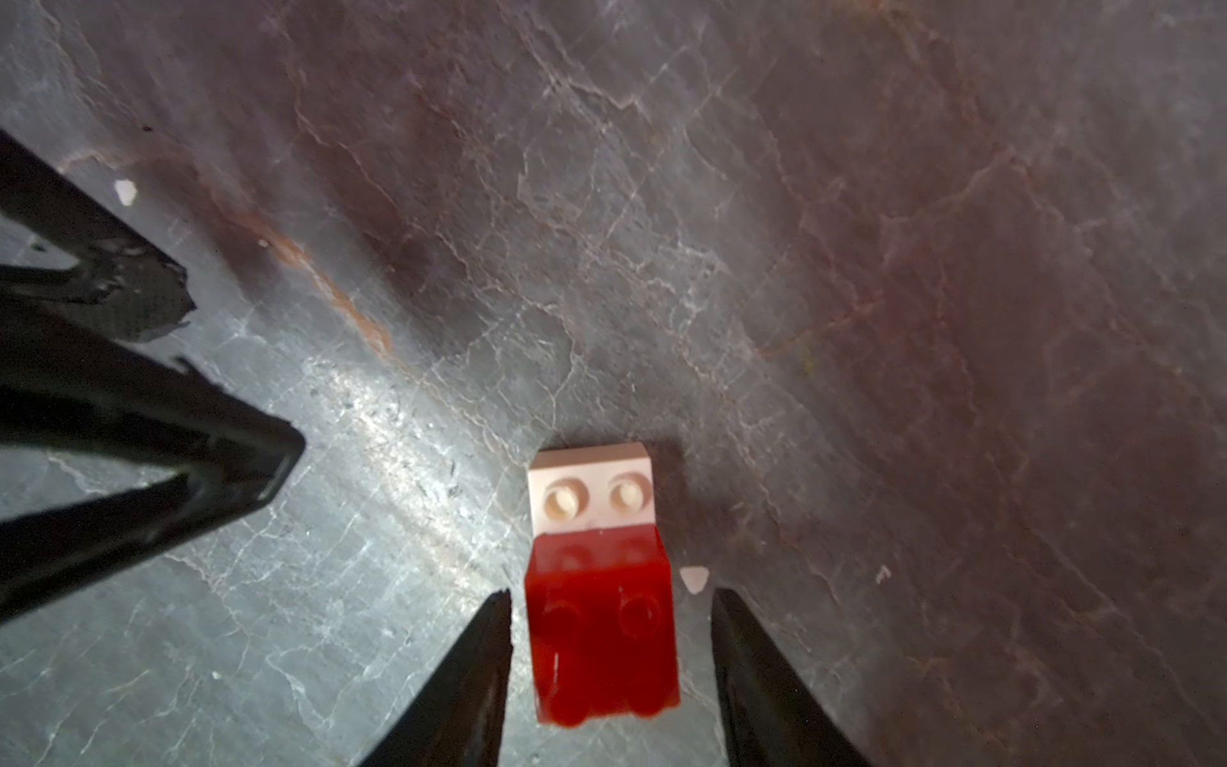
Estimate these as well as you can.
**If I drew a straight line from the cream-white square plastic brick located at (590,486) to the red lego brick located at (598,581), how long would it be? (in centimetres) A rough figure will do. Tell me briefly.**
Around 2 cm.

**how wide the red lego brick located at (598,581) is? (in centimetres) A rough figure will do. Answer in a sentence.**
It's about 3 cm across.

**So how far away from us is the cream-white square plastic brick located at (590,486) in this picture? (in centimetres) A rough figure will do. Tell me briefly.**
Somewhere near 11 cm.

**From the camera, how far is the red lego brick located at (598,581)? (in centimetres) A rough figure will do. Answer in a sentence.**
The camera is 9 cm from the red lego brick located at (598,581).

